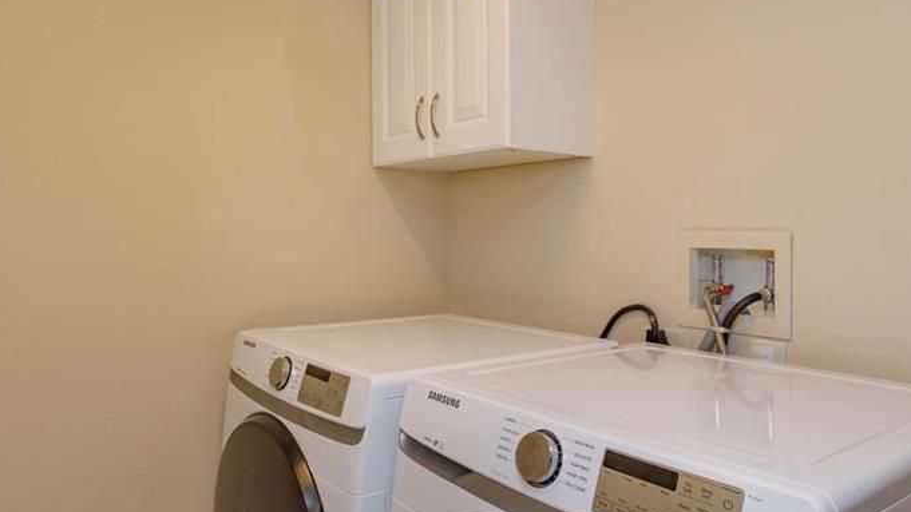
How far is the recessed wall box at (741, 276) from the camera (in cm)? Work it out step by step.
Edge pixels: (687, 284), (793, 284)
Actual size ≈ 23.0 cm
Size in pixels = 793 − 687 = 106 px
Focal length ≈ 670 px
Depth = focal length × actual size ÷ size in pixels = 670 × 23.0 ÷ 106 = 145.4 cm
